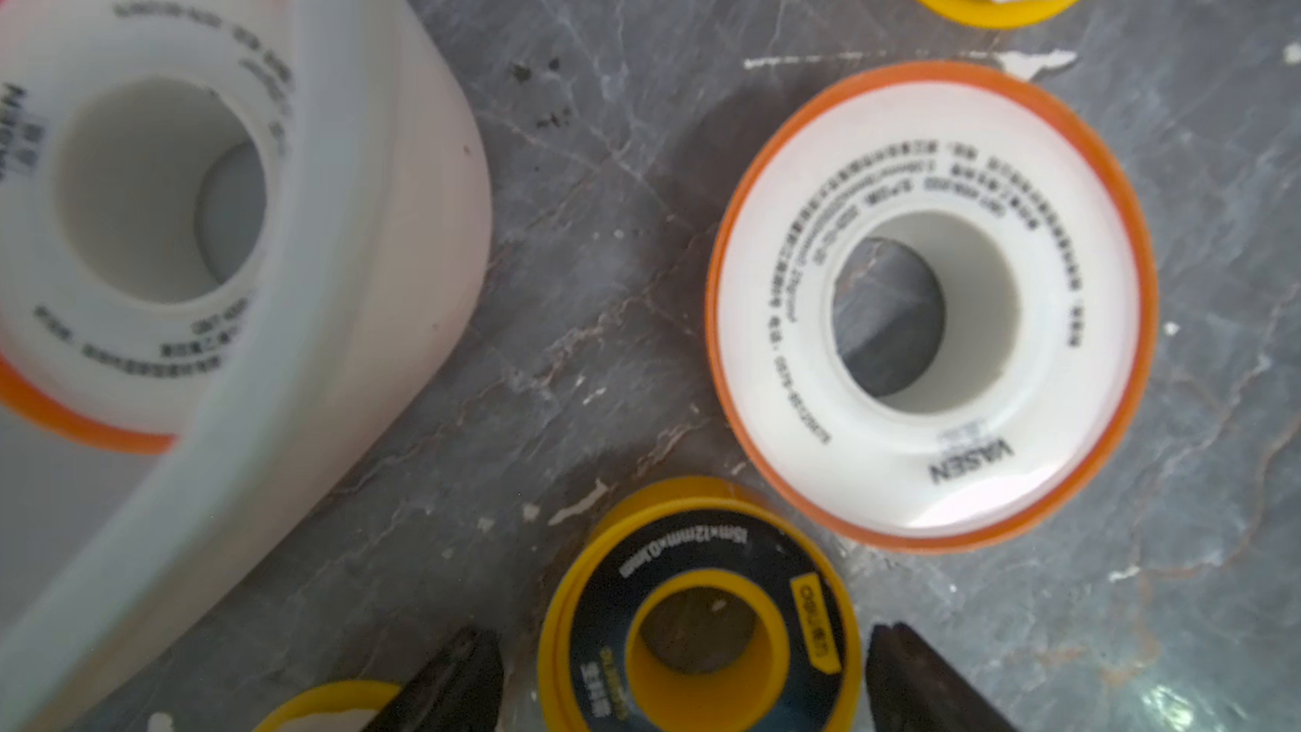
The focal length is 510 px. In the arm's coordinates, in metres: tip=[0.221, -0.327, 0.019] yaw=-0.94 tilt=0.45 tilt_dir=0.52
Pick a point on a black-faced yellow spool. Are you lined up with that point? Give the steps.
Black-faced yellow spool: at (698, 654)
Spot straight below the gripper: (679, 613)
Gap right in the image: about 0.004 m
Gap up in the image: about -0.009 m
Image right, in the arm's axes = (cos(yaw), sin(yaw)) = (cos(-0.94), sin(-0.94)) = (0.590, -0.808)
Image up, in the arm's axes = (-sin(yaw), cos(yaw)) = (0.808, 0.590)
Move = gap right * image right + gap up * image up = 0.004 * (0.590, -0.808) + (-0.009) * (0.808, 0.590) = (-0.005, -0.009) m
New position = tip + move = (0.221, -0.327) + (-0.005, -0.009) = (0.216, -0.336) m
Distance to move = sqrt((-0.005)^2 + (-0.009)^2) = 0.010 m
Lined up (within 0.02 m)? 0.010 < 0.02, so yes
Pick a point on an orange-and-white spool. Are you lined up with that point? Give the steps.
Orange-and-white spool: at (929, 307)
Spot straight below the gripper: (679, 613)
Gap right in the image: about 0.051 m
Gap up in the image: about 0.059 m
Image right, in the arm's axes = (cos(yaw), sin(yaw)) = (cos(-0.94), sin(-0.94)) = (0.590, -0.808)
Image up, in the arm's axes = (-sin(yaw), cos(yaw)) = (0.808, 0.590)
Move = gap right * image right + gap up * image up = 0.051 * (0.590, -0.808) + 0.059 * (0.808, 0.590) = (0.078, -0.006) m
New position = tip + move = (0.221, -0.327) + (0.078, -0.006) = (0.299, -0.333) m
Distance to move = sqrt(0.078^2 + (-0.006)^2) = 0.078 m
Lined up (within 0.02 m)? 0.078 >= 0.02, so no
